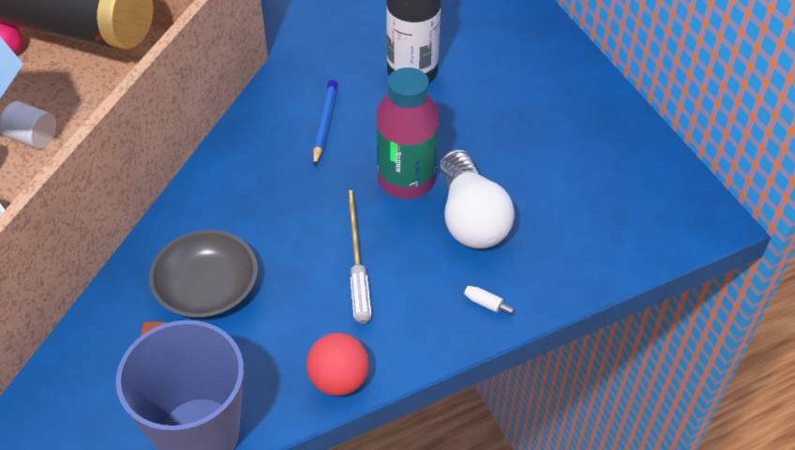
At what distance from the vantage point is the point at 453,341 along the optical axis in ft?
2.50

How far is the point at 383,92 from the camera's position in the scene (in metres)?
0.92

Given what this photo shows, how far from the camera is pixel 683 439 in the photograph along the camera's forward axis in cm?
108.4

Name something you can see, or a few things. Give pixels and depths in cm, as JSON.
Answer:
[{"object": "cup", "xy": [184, 386], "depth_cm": 71.3}, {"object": "bulb", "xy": [474, 203], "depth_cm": 77.6}]

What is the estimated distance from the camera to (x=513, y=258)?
0.81 m

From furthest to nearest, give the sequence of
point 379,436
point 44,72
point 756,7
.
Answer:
point 379,436
point 44,72
point 756,7

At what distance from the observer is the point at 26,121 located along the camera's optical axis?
0.85 meters

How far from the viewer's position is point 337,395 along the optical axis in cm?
71.6

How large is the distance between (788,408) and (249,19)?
45.82 inches

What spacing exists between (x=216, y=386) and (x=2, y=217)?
178 millimetres

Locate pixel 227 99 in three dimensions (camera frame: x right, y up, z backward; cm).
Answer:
(-14.6, 10.7, -90.1)

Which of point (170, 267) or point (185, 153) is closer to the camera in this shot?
point (170, 267)

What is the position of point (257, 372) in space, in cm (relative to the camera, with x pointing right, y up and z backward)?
(-9.9, -10.4, -74.4)

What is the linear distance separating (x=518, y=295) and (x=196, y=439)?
0.879ft

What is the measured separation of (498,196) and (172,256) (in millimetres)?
249

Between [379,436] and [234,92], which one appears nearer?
[234,92]

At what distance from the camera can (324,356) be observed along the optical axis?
2.312 feet

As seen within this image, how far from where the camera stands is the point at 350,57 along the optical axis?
0.95 meters
